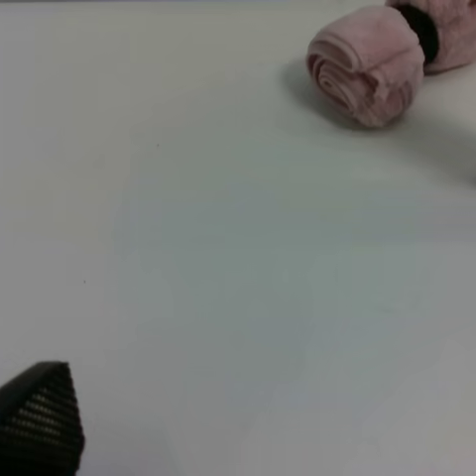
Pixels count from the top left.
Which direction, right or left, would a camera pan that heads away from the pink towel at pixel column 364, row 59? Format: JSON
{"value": "left"}
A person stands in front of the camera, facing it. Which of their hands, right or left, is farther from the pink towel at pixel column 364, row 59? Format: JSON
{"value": "right"}
